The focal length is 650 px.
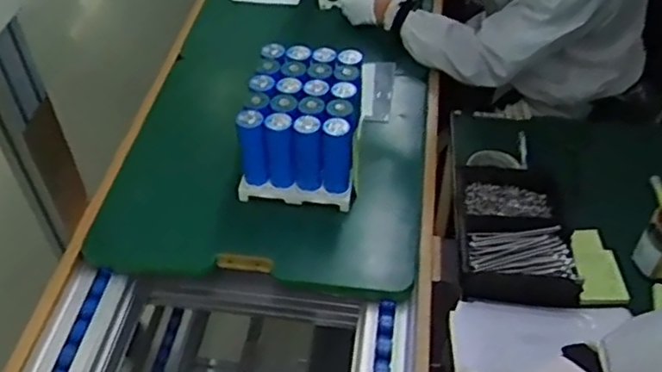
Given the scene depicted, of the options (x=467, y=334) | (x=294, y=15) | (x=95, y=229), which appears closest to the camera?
(x=467, y=334)

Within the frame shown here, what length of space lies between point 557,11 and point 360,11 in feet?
1.336

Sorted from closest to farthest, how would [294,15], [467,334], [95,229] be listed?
[467,334] → [95,229] → [294,15]

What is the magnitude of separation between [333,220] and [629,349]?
0.567 meters

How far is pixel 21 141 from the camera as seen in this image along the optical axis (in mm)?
851

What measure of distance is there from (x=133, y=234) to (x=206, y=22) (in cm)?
67.5

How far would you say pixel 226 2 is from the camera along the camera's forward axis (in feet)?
4.889

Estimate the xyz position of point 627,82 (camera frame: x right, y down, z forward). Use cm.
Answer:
(60.3, -21.2, 132.7)

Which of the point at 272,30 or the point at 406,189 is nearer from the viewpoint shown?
the point at 406,189

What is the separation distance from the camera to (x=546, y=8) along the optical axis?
42.39 inches

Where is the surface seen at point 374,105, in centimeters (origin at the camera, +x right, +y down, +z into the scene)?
(8.0, -14.7, 119.1)

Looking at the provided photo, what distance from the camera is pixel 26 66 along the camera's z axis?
0.831 metres

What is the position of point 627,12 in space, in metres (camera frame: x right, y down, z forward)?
(0.508, -0.297, 1.115)

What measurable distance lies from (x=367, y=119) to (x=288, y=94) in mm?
220

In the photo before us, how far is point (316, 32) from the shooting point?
1.433 metres

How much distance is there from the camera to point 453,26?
1222 millimetres

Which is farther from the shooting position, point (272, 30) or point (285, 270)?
point (272, 30)

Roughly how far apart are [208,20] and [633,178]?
3.203 ft

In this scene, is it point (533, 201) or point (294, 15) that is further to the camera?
point (294, 15)

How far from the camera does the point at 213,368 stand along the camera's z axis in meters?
1.395

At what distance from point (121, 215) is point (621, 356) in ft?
2.539

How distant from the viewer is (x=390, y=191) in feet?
3.484

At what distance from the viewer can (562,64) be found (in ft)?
4.070
